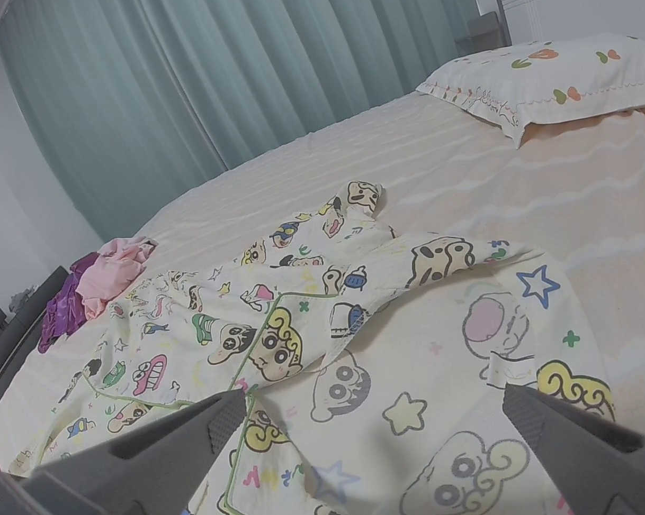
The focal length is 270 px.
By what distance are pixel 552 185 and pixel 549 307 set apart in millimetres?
164

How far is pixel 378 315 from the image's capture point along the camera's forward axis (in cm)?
17.2

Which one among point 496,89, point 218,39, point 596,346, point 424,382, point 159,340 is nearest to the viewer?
point 596,346

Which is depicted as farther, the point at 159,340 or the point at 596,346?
the point at 159,340

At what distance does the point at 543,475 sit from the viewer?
0.063m

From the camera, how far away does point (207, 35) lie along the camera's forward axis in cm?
120.3

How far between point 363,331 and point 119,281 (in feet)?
2.097

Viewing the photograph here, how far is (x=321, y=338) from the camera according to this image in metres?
0.179

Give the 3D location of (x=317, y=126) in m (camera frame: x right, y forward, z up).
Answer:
(-0.040, 1.449, 0.730)

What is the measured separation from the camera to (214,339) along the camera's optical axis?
0.788ft

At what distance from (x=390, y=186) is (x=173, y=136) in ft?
5.822

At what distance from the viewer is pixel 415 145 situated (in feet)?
1.416

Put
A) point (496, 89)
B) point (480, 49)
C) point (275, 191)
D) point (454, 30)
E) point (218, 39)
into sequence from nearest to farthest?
point (496, 89) → point (275, 191) → point (480, 49) → point (454, 30) → point (218, 39)

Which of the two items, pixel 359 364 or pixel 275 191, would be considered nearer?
pixel 359 364

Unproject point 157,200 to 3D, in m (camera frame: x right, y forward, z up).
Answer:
(-1.264, 1.935, 0.427)

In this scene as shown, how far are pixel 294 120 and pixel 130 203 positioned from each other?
61.14 inches

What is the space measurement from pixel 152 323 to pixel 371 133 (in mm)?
607

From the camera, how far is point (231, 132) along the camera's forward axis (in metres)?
1.539

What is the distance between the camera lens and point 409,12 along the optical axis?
1039 millimetres

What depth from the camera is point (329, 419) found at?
0.144 m

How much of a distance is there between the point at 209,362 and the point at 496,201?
286mm

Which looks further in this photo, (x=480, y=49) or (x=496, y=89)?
(x=480, y=49)

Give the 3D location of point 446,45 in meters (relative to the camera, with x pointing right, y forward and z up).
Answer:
(0.613, 1.117, 1.129)
